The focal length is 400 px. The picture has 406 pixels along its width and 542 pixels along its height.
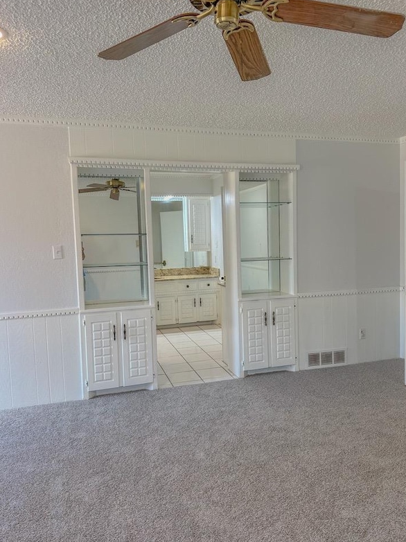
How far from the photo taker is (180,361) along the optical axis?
475cm

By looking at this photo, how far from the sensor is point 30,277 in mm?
3509

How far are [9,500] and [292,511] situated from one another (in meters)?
1.54

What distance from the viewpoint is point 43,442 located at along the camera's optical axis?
113 inches

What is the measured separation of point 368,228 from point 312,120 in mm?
1418

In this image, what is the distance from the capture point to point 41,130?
343cm

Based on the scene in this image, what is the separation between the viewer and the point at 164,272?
688 centimetres

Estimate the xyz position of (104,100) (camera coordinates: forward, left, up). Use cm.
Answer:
(299, 72, 126)

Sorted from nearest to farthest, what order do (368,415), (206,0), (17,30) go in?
(206,0) < (17,30) < (368,415)

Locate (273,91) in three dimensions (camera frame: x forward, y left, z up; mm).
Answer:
(2848, -499, 1276)

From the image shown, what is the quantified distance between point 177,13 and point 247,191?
2.42m

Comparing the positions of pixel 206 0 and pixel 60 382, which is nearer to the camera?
pixel 206 0

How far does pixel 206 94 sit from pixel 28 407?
9.65ft

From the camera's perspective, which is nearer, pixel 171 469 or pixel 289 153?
pixel 171 469

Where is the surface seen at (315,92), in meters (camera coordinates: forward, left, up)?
(2.90, -0.82, 1.29)

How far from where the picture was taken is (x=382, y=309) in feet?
14.7

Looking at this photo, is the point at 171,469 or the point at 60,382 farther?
the point at 60,382

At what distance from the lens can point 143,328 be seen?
377 cm

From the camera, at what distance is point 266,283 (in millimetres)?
4419

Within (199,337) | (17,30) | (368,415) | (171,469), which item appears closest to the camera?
(17,30)

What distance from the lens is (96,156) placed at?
3539 mm

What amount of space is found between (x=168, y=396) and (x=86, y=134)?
2.43 metres

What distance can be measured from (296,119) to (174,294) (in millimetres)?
3630
